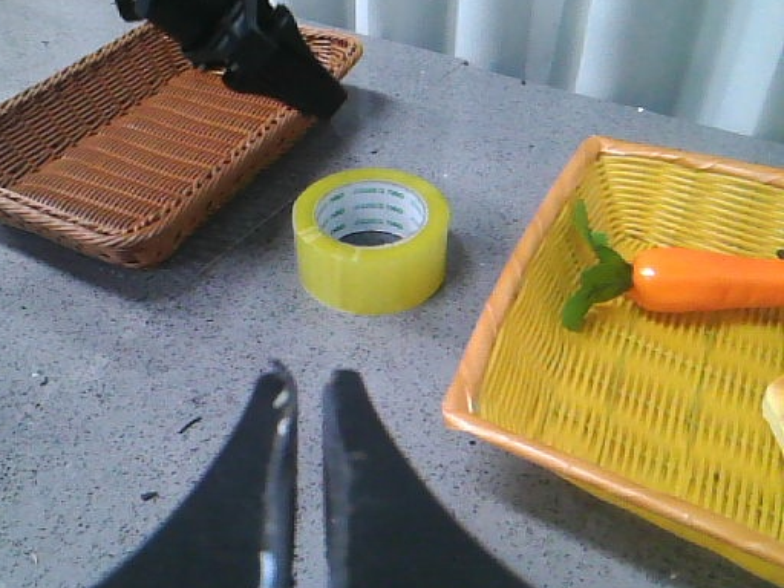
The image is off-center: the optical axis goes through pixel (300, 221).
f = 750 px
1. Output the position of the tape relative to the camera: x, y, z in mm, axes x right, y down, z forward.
(56, 3, 589)
